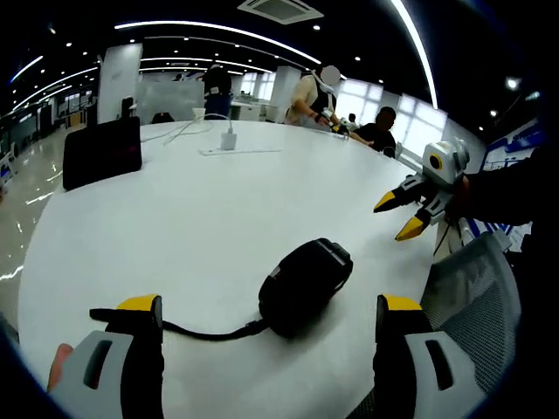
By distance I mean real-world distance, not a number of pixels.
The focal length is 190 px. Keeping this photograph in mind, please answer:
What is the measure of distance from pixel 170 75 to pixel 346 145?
252.00 inches

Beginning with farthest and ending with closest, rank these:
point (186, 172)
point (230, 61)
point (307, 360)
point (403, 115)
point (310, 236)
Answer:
point (230, 61), point (403, 115), point (186, 172), point (310, 236), point (307, 360)

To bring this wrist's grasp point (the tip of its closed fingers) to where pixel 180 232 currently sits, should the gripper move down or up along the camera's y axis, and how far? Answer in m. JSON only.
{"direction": "up", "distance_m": 0.030}

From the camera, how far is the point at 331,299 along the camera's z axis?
0.658 feet

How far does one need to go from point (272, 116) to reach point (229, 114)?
9.268ft

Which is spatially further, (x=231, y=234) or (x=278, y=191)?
(x=278, y=191)

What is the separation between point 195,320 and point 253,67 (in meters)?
6.94

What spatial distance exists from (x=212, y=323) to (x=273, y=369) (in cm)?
7.4

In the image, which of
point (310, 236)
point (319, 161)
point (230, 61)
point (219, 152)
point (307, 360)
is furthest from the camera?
point (230, 61)

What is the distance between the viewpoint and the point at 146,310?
6.8 centimetres

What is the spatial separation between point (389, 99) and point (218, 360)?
6147 millimetres

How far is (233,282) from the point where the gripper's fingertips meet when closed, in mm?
97

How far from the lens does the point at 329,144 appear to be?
3.463ft

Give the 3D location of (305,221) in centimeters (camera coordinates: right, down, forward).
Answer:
(5.2, 1.6, 32.3)

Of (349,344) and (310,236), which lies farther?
(310,236)

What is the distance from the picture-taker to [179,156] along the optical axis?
17.58 inches

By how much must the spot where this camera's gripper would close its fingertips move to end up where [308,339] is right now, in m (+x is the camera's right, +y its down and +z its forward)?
(0.031, 0.072, 0.040)

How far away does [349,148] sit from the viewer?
1133 millimetres

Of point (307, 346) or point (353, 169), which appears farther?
point (353, 169)

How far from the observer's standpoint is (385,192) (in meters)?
0.57

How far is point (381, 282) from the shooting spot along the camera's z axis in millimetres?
234

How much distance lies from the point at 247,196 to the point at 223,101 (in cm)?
280.5

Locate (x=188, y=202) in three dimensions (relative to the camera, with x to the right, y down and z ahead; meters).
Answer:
(-0.149, -0.016, 0.292)

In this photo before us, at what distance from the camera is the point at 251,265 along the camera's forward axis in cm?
22.1

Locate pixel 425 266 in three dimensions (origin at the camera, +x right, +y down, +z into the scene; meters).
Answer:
(0.313, 0.114, 0.278)

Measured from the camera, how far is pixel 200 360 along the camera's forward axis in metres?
0.11

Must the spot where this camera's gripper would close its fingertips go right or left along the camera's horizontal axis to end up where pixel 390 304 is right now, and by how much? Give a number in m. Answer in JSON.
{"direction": "right", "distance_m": 0.064}
